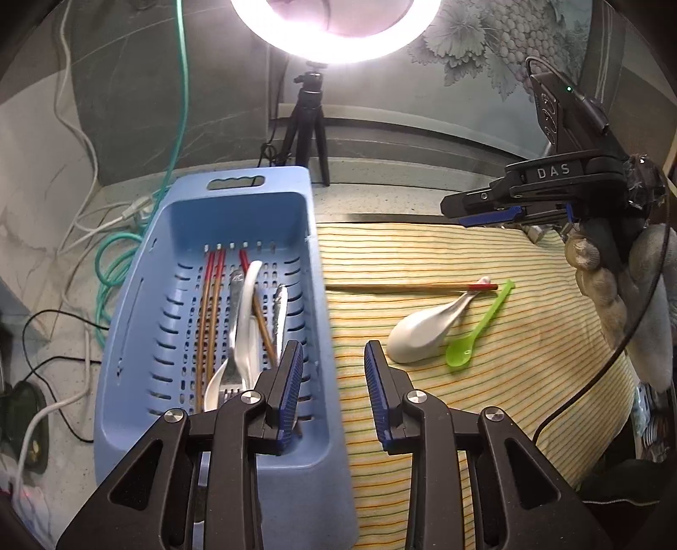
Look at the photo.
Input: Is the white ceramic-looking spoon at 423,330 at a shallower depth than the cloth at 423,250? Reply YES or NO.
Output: YES.
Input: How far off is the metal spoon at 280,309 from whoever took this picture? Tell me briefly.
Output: Depth: 0.259 metres.
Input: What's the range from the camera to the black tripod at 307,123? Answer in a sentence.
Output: It's roughly 0.295 metres from the lens.
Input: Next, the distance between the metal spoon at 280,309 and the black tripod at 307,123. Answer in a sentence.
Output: That's roughly 0.240 metres.
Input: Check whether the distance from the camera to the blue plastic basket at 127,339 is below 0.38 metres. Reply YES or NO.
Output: YES.
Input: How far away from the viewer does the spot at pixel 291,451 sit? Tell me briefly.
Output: Estimated at 0.170 metres.
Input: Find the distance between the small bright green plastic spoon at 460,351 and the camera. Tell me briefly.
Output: 0.218 metres.
